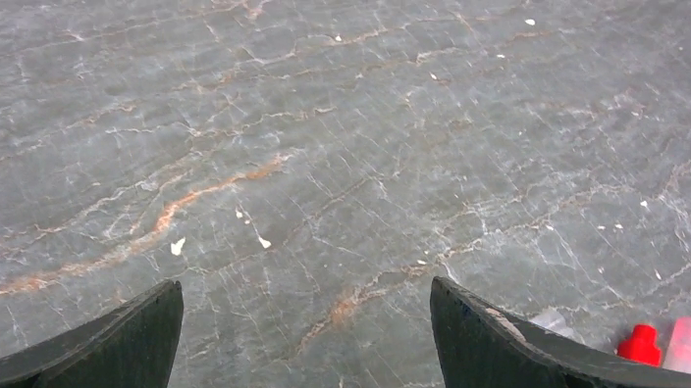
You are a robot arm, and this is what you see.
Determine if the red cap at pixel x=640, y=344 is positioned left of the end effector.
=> no
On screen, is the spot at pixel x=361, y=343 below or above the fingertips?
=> below
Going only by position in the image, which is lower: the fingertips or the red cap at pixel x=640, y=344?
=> the red cap at pixel x=640, y=344
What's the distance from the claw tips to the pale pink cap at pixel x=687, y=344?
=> approx. 7 inches
